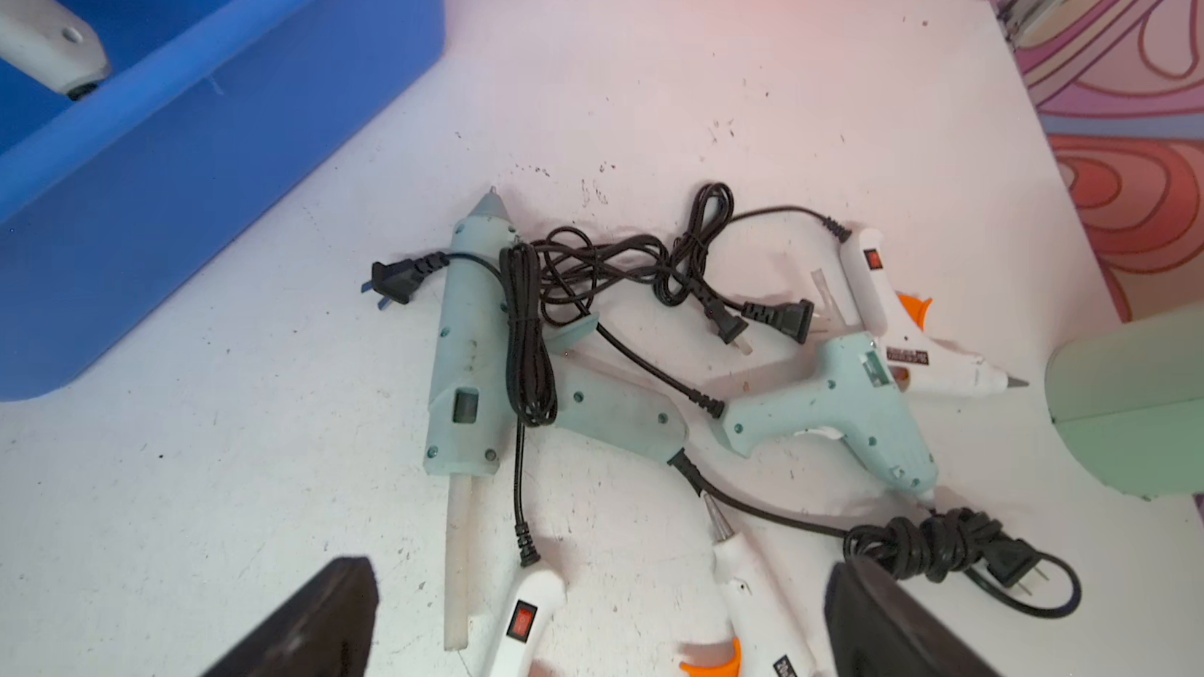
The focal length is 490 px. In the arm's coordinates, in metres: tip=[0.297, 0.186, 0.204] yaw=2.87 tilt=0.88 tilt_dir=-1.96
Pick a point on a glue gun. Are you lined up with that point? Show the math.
Glue gun: pixel (937, 369)
Going straight down, the gripper lands at: (563, 553)
Error right in the image ≈ 0.245 m
Error up in the image ≈ 0.106 m
Image right, in the arm's axes = (cos(yaw), sin(yaw)) = (cos(2.87), sin(2.87)) = (-0.963, 0.268)
Image up, in the arm's axes = (-sin(yaw), cos(yaw)) = (-0.268, -0.963)
Move = error right × image right + error up × image up = 0.245 × (-0.963, 0.268) + 0.106 × (-0.268, -0.963) = (-0.264, -0.036) m
Goal = tip + move = (0.297, 0.186) + (-0.264, -0.036) = (0.033, 0.150) m
Distance to move = √((-0.264)² + (-0.036)²) = 0.266 m
Lined up (within 0.02 m)? 0.266 ≥ 0.02, so no
